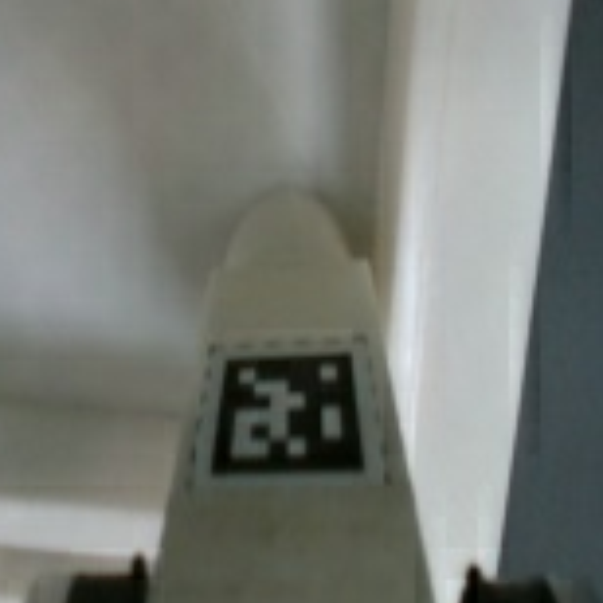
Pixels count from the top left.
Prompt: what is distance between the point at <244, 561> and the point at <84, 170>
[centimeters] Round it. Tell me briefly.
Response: I get 9 centimetres.

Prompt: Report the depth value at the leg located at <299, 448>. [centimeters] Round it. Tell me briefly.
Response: It's 9 centimetres away.

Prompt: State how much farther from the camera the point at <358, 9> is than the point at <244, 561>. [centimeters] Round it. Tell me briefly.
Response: Close to 7 centimetres.

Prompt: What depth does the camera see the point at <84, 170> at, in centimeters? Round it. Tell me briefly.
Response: It's 14 centimetres away.

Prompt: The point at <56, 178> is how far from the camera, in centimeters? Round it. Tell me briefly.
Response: Close to 14 centimetres.

